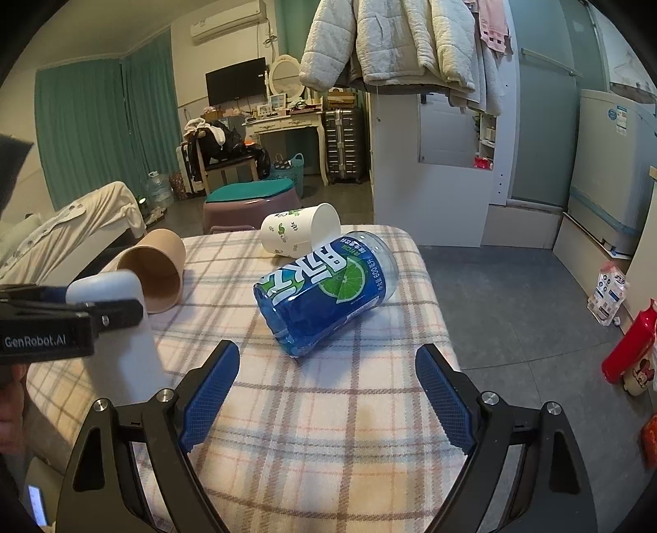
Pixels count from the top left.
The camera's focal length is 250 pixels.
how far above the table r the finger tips The fingertips are 0.064 m off the table.
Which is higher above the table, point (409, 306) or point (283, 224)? Of point (409, 306) and point (283, 224), point (283, 224) is higher.
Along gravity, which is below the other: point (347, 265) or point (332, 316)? The one that's lower is point (332, 316).
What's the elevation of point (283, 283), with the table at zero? Relative to the table, the height of point (283, 283) is 0.064 m.
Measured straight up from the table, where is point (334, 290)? Point (334, 290) is 0.053 m above the table.
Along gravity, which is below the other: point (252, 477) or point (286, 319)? Of point (252, 477) and point (286, 319), point (252, 477) is lower.
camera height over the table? The camera is 0.171 m above the table.
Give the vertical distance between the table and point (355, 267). Relative to the table, the height of point (355, 267) is 0.059 m.
